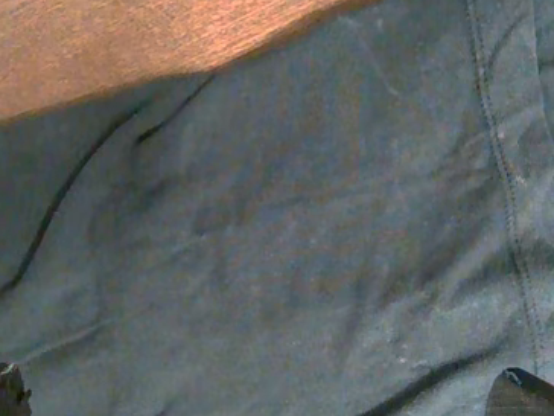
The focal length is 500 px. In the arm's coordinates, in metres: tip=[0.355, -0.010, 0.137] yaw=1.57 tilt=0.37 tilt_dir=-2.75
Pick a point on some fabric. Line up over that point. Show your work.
Fabric: at (264, 249)
Going straight down, the gripper lands at: (303, 255)
Error right in the image ≈ -0.019 m
Error up in the image ≈ 0.003 m
Image right, in the arm's axes = (cos(yaw), sin(yaw)) = (cos(1.57), sin(1.57)) = (0.001, 1.000)
Image up, in the arm's axes = (-sin(yaw), cos(yaw)) = (-1.000, 0.001)
Move = error right * image right + error up * image up = -0.019 * (0.001, 1.000) + 0.003 * (-1.000, 0.001) = (-0.003, -0.019) m
Goal = tip + move = (0.355, -0.010) + (-0.003, -0.019) = (0.352, -0.029) m
Length of the move = sqrt((-0.003)^2 + (-0.019)^2) = 0.019 m
Lined up before moving (within 0.02 m)? 0.019 < 0.02, so yes
